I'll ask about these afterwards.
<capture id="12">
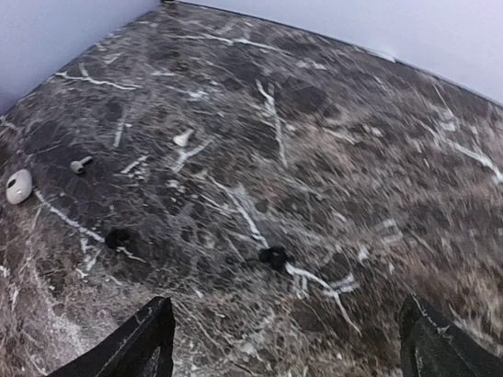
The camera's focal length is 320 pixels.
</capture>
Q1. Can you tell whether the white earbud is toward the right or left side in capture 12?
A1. Left.

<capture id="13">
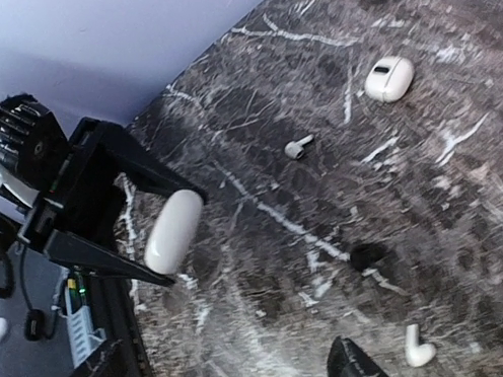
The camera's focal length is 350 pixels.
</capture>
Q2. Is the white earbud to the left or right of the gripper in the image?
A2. Right.

